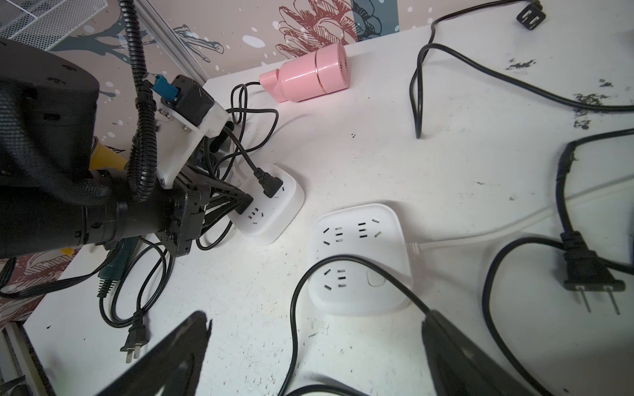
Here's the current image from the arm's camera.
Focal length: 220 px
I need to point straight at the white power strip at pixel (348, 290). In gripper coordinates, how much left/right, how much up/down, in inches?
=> 1.2 in right / 2.9 in down.
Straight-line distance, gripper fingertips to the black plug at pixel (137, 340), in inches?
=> About 13.4 in.
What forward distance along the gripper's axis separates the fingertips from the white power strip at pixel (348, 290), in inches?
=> About 3.2 in.
